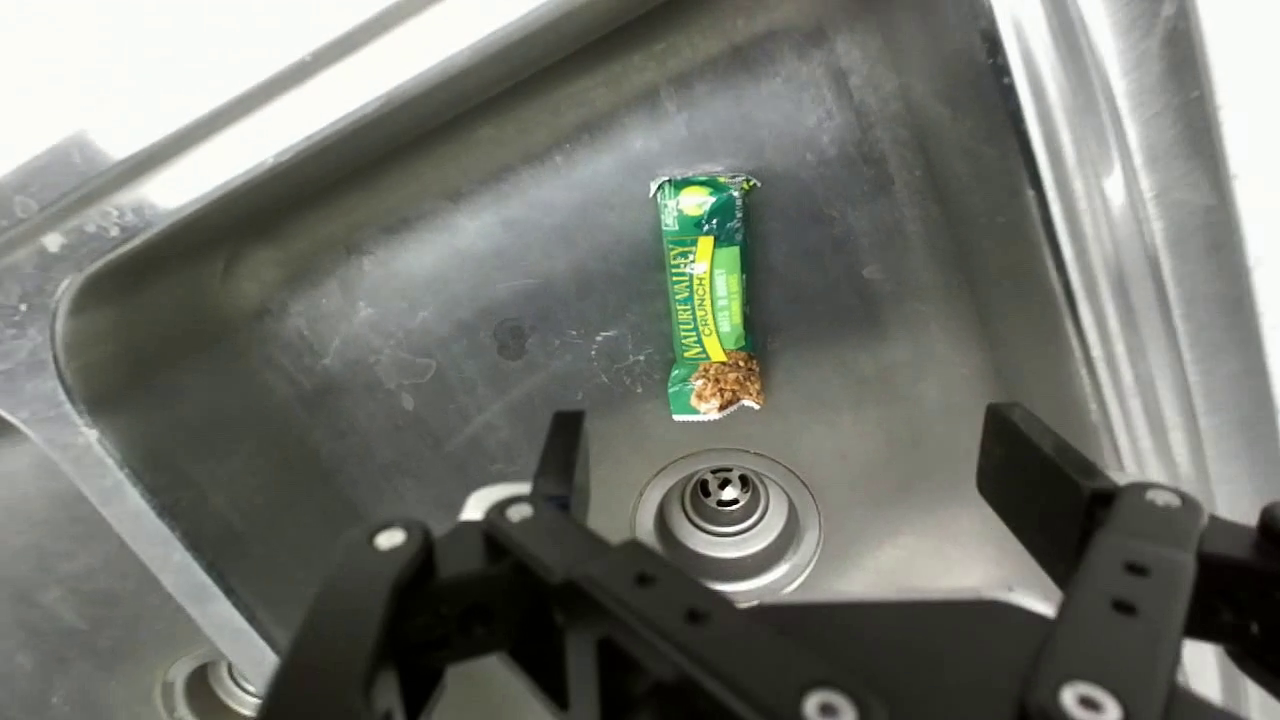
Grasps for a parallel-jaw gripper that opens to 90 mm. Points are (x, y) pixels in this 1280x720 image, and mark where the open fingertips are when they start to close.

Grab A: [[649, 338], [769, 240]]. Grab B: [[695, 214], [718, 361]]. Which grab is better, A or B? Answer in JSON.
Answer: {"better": "A", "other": "too_narrow"}

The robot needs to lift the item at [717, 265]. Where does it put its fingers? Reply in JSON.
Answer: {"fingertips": [[651, 305], [765, 296]]}

